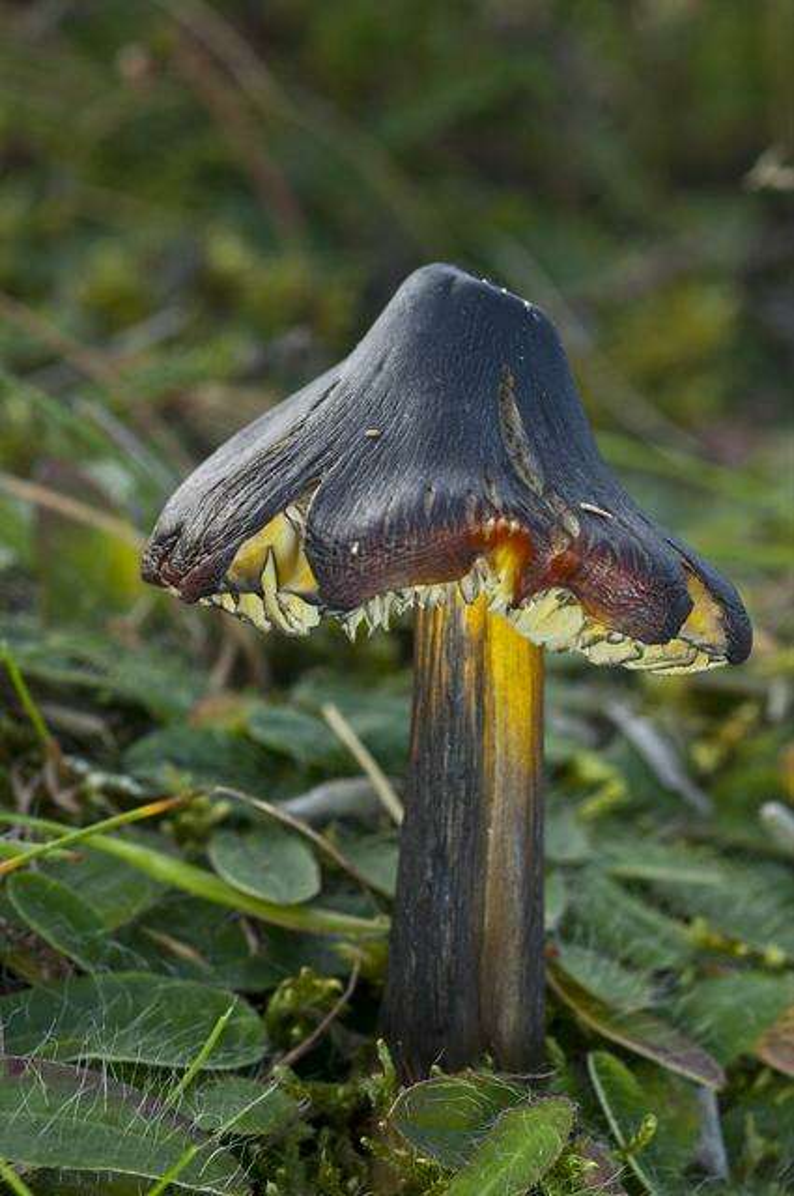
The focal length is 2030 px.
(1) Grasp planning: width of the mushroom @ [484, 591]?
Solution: About 4.3 cm.
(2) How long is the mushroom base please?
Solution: About 3.7 cm.
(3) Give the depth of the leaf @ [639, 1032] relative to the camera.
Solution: About 16.8 cm.
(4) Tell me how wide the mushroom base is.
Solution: About 1.1 cm.
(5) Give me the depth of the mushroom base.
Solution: About 16.1 cm.
